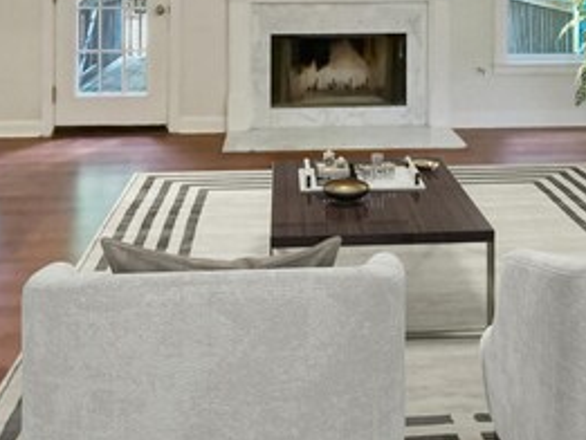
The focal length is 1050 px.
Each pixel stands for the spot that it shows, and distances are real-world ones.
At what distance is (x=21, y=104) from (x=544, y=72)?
13.1 feet

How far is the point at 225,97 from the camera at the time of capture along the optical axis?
7966 millimetres

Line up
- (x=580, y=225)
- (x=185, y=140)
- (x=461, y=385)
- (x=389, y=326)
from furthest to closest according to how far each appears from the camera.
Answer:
(x=185, y=140), (x=580, y=225), (x=461, y=385), (x=389, y=326)

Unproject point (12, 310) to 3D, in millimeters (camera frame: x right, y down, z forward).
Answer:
(-1043, 331, 4029)

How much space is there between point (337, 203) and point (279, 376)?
221 cm

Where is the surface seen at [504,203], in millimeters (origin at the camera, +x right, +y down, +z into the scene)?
(1121, -92, 5570)

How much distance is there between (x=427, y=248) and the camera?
473 centimetres

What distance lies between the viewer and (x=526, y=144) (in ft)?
24.1

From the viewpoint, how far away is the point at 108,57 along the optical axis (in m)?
7.97

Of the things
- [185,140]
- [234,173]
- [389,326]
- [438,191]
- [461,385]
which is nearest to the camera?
[389,326]

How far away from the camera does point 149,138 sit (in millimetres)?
7788

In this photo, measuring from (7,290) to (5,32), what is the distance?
4.06m

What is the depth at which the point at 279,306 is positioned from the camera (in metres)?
1.75

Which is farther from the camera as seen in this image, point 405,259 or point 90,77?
point 90,77

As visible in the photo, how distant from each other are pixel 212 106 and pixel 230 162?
1.27 meters

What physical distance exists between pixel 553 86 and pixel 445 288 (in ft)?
14.2

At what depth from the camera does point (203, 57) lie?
7921mm

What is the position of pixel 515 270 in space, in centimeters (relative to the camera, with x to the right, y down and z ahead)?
(44, 10, 209)

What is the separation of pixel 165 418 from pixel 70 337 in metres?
0.20

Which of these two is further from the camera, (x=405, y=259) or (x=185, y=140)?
(x=185, y=140)

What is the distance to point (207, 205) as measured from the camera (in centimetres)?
564

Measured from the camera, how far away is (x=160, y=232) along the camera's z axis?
5101mm

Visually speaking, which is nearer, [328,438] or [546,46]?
[328,438]
